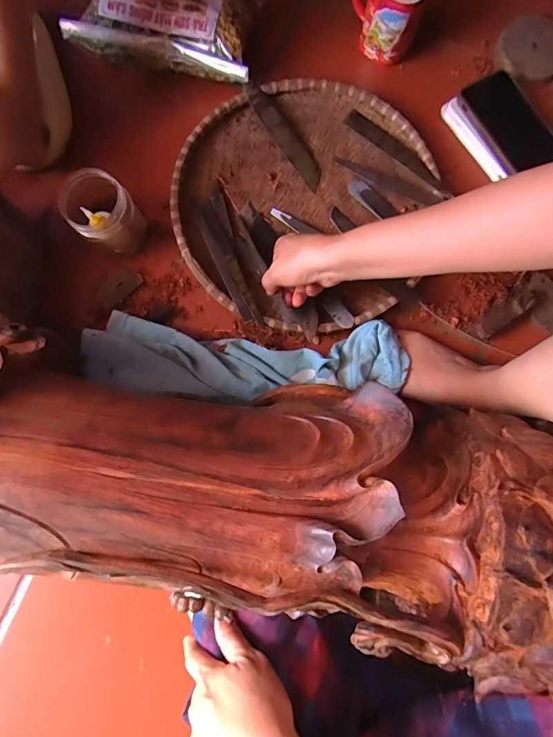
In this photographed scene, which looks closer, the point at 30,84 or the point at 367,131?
the point at 30,84

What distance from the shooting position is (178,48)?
527mm

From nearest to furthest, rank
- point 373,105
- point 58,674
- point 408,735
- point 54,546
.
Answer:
point 54,546 → point 408,735 → point 58,674 → point 373,105

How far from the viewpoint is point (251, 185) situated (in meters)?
0.543

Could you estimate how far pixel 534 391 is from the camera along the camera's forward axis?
0.337 metres

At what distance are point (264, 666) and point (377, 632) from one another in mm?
96

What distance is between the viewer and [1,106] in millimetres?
447

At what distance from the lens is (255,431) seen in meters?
0.311

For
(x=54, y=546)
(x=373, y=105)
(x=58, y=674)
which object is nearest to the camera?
(x=54, y=546)

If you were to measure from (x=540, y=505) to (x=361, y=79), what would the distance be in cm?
64.5

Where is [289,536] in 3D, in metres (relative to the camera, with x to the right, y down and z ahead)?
(0.009, 0.112, 0.269)

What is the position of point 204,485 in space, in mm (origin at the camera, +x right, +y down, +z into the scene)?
(-49, 80, 275)

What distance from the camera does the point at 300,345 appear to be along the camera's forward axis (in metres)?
0.510

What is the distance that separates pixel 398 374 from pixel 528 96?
44.0 centimetres

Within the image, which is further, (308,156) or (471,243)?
(308,156)

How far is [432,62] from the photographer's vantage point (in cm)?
57.2

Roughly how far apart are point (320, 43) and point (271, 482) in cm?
68.4

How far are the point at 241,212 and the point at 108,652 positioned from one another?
57.1 cm

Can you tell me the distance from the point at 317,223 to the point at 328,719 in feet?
1.687

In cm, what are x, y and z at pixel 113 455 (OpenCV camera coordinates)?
(-11.0, 5.9, 27.3)

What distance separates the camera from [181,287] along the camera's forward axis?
20.54 inches

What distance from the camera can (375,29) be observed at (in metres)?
0.541

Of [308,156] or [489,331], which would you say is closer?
[489,331]
